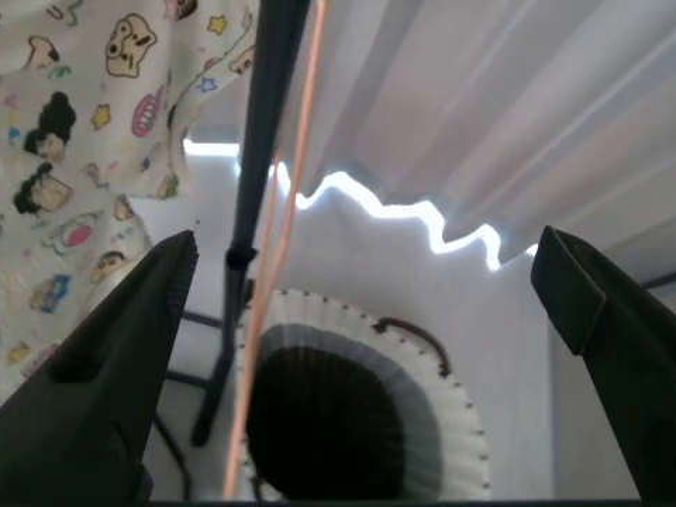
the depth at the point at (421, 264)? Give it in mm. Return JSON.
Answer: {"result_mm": 1321}
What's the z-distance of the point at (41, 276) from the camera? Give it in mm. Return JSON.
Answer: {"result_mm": 401}
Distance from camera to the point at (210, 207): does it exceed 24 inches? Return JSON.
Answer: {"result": true}
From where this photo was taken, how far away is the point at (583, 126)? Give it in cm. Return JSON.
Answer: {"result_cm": 94.2}
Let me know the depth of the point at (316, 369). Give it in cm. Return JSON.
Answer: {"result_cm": 105.1}
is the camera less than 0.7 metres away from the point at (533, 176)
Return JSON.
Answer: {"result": false}
